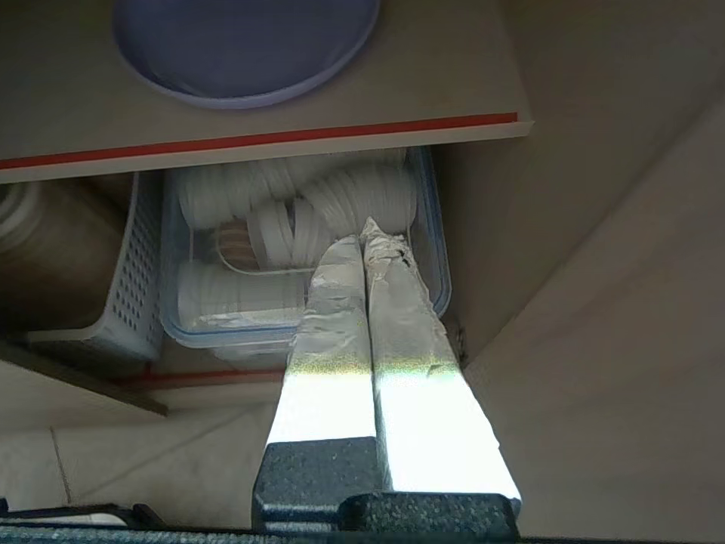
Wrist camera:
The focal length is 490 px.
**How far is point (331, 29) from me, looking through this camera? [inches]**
Estimated at 14.4 inches.

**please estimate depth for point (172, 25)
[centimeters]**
Maybe 36.7 centimeters.

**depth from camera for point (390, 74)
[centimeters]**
It's roughly 35.1 centimeters from the lens.

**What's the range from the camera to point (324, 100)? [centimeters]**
About 34.1 centimeters.

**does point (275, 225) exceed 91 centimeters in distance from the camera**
No.

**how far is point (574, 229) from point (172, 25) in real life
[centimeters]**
Straight line: 32.9 centimeters.

